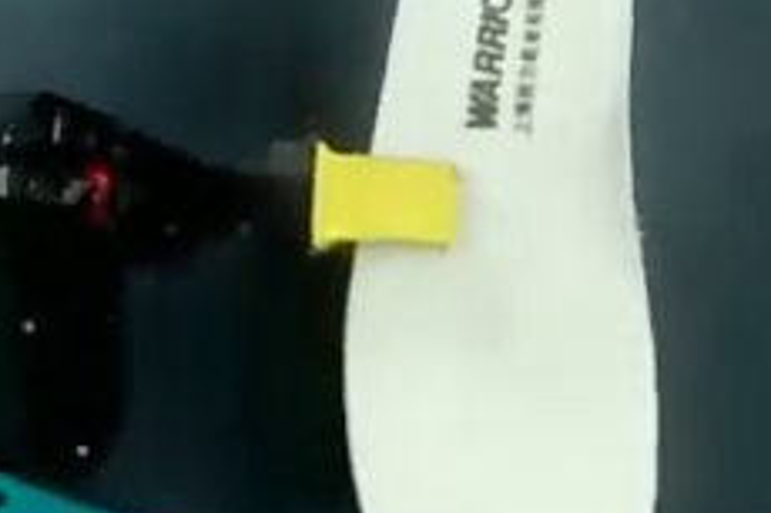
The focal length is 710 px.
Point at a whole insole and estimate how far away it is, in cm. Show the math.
Position in the image: (507, 253)
Opposite edges: (346, 296), (643, 280)
Size in pixels = sqrt((643 - 346)**2 + (296 - 280)**2) = 297 px
Actual size ~ 7.9 cm
Distance = focal length * actual size / size in pixels = 710 * 7.9 / 297 = 18.9 cm
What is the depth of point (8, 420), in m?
0.164
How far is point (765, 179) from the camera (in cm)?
30.8
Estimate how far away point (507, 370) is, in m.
0.184
